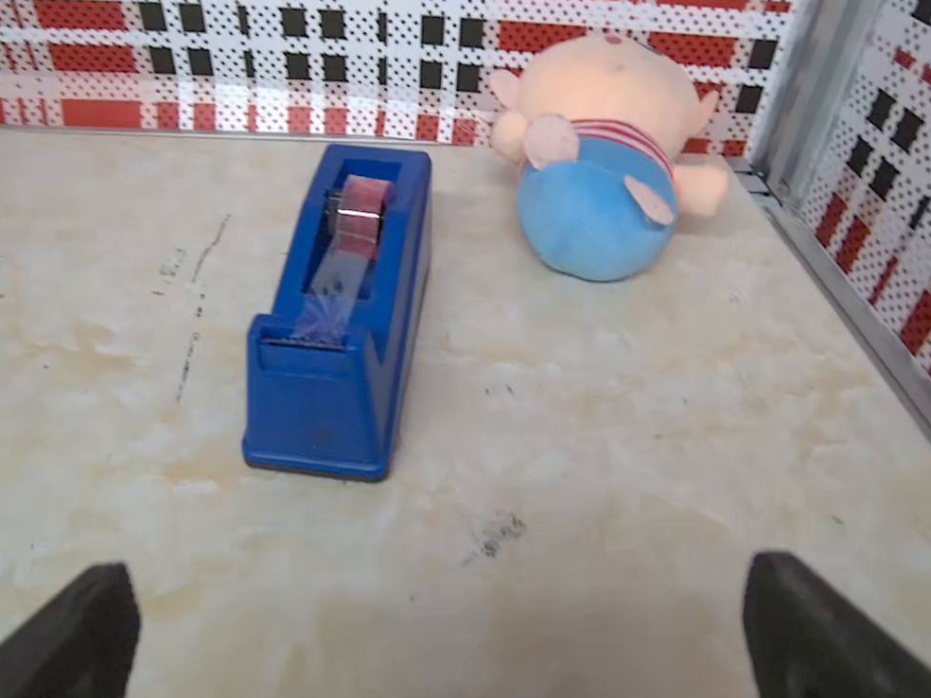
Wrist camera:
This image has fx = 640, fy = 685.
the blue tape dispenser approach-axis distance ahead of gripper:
5.2 in.
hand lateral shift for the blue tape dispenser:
Left: 1.5 in.
